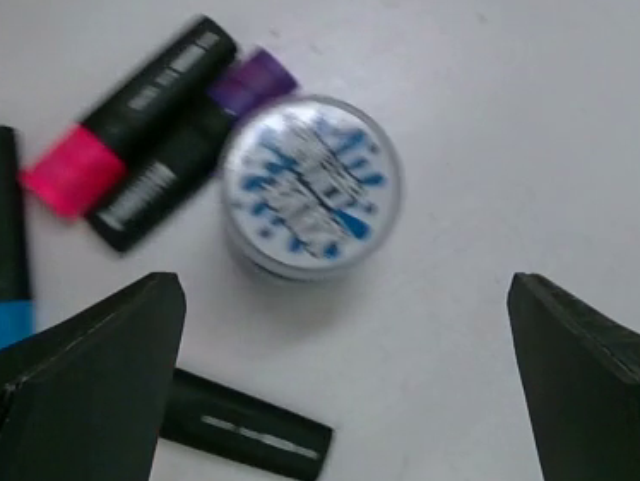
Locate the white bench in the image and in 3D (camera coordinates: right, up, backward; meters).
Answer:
(604, 0), at (0.147, 0.124, -0.329)

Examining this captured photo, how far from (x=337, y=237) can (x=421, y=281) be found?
0.085 meters

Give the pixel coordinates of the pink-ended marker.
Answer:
(130, 120)

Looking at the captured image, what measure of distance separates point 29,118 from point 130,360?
204 mm

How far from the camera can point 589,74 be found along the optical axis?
0.323 metres

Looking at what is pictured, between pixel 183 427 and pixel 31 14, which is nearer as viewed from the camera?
pixel 183 427

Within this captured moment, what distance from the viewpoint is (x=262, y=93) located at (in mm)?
287

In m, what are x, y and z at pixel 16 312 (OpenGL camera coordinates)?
(-0.117, -0.028, -0.268)

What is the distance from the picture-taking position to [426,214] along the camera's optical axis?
0.305 meters

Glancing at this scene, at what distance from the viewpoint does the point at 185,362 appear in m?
0.286

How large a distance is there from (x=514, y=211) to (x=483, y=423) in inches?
3.85

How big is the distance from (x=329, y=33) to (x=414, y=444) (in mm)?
190

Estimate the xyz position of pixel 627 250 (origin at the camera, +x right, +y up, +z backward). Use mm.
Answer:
(149, -5, -314)

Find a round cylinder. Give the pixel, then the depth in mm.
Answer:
[310,184], 230 mm

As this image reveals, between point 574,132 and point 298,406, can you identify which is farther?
point 574,132

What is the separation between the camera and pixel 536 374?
4.89 inches

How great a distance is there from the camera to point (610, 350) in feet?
0.311

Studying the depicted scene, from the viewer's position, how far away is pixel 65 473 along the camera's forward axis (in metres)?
0.099

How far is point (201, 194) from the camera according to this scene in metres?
0.295
